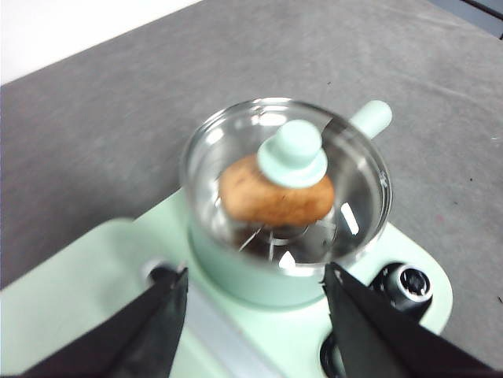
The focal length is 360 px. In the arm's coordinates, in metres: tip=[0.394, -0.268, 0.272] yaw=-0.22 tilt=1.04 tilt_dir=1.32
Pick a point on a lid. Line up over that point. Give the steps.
Lid: pixel (346, 168)
Going straight down, the gripper lands at: (248, 361)
Offset right in the picture ~ 0.081 m
Offset up in the picture ~ 0.151 m
Picture right, in the arm's axes = (cos(yaw), sin(yaw)) = (cos(-0.22), sin(-0.22)) = (0.976, -0.218)
Picture up, in the arm's axes = (-sin(yaw), cos(yaw)) = (0.218, 0.976)
Move = offset right * picture right + offset up * picture up = 0.081 * (0.976, -0.218) + 0.151 * (0.218, 0.976) = (0.112, 0.130) m
Target = tip + move = (0.394, -0.268) + (0.112, 0.130) = (0.506, -0.138) m
Length of the move = sqrt(0.112**2 + 0.130**2) = 0.172 m
Lined up before the move (within 0.02 m)? 0.172 >= 0.02, so no
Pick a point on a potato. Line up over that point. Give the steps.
Potato: pixel (267, 198)
Going straight down, the gripper lands at: (248, 361)
Offset right in the picture ~ 0.012 m
Offset up in the picture ~ 0.109 m
Picture right, in the arm's axes = (cos(yaw), sin(yaw)) = (cos(-0.22), sin(-0.22)) = (0.976, -0.218)
Picture up, in the arm's axes = (-sin(yaw), cos(yaw)) = (0.218, 0.976)
Move = offset right * picture right + offset up * picture up = 0.012 * (0.976, -0.218) + 0.109 * (0.218, 0.976) = (0.035, 0.104) m
Target = tip + move = (0.394, -0.268) + (0.035, 0.104) = (0.429, -0.164) m
Length of the move = sqrt(0.035**2 + 0.104**2) = 0.110 m
Lined up before the move (within 0.02 m)? 0.110 >= 0.02, so no
